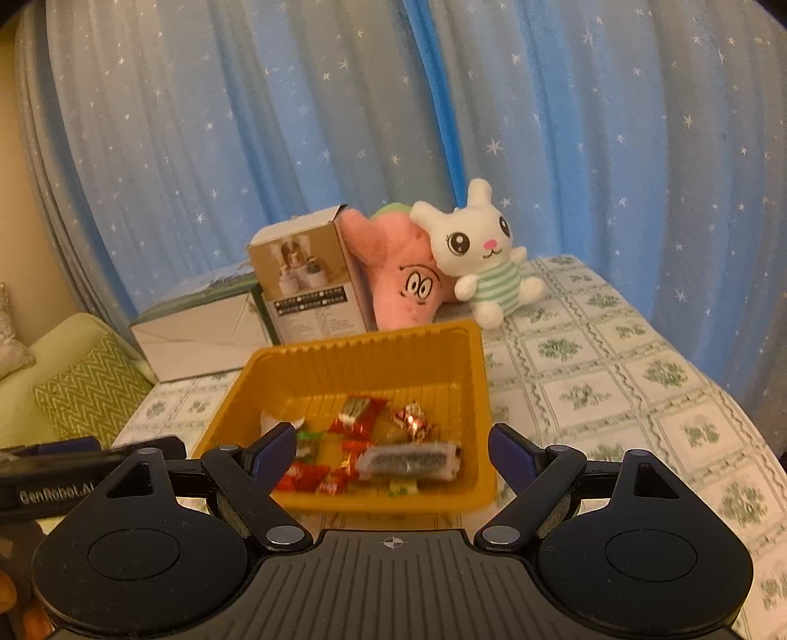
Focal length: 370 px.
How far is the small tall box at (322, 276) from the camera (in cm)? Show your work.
Real size: about 14.7 cm
Edge pixels: (262, 294), (358, 266)
Size in the image = sqrt((358 - 262)^2 + (294 - 266)^2) = 100 px
Depth = focal length * real size / size in the image = 370 * 14.7 / 100 = 54.4 cm
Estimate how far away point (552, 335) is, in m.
0.441
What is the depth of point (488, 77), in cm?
48.8
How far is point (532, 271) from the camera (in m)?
0.608
